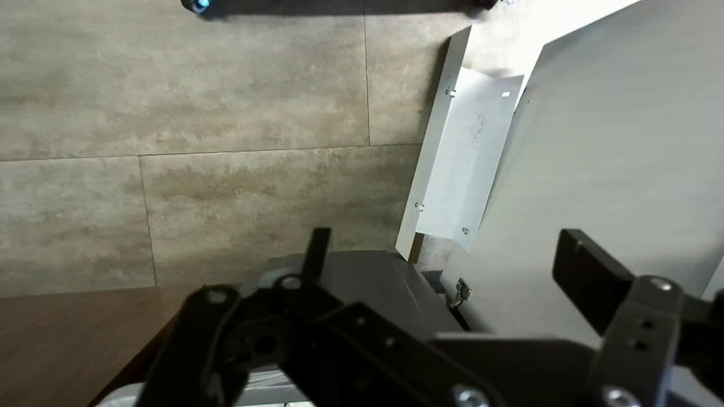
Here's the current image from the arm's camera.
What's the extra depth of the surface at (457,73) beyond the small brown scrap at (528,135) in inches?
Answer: not in frame
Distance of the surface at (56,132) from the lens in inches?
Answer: 31.7in
